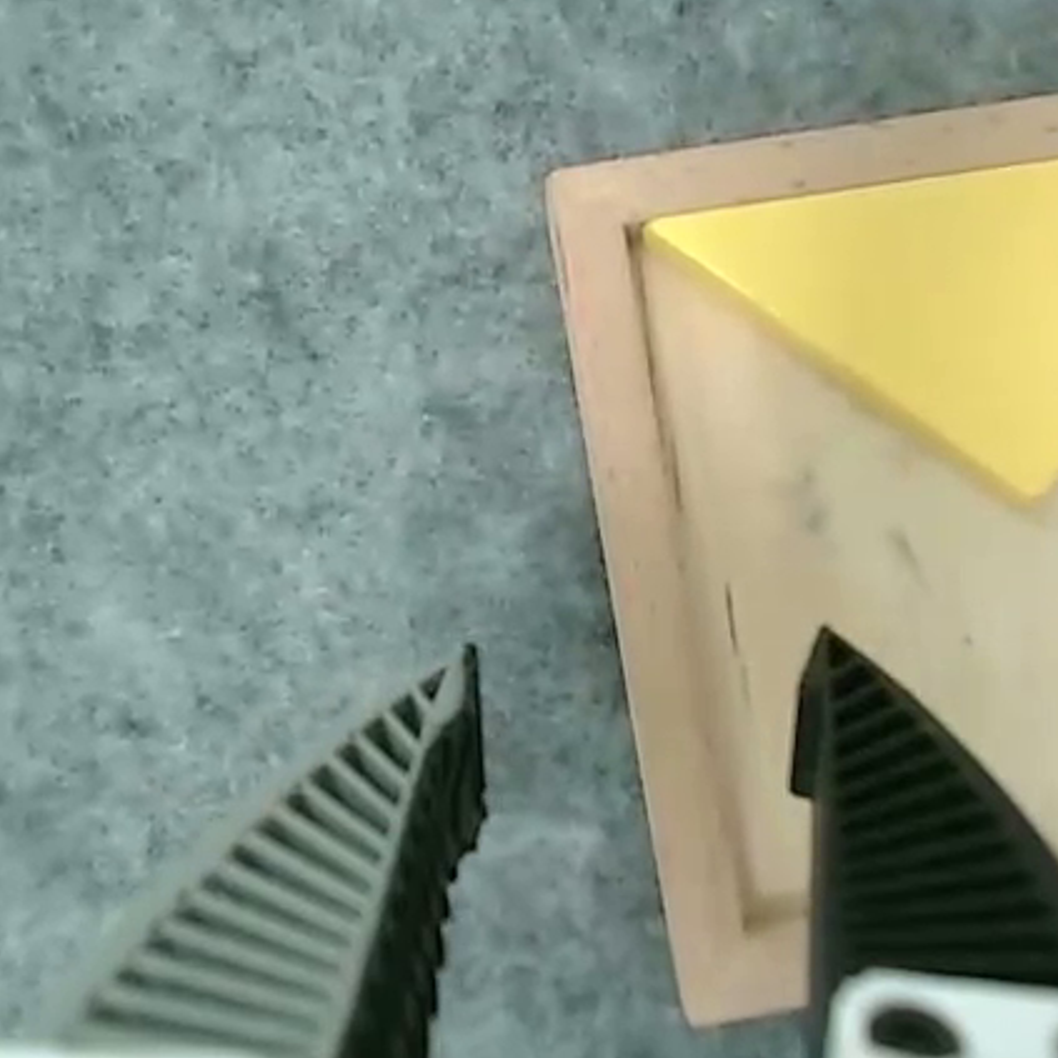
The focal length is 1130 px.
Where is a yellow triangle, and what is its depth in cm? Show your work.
Location: (976, 291)
Edges: (962, 174), (1009, 491)
Size in the image = sqrt((1009 - 962)^2 + (491 - 174)^2) = 320 px
Real size: about 4.7 cm
Depth = focal length * real size / size in the image = 1130 * 4.7 / 320 = 16.6 cm
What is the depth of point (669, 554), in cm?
16.2
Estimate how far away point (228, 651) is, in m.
0.165
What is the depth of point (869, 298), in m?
0.163
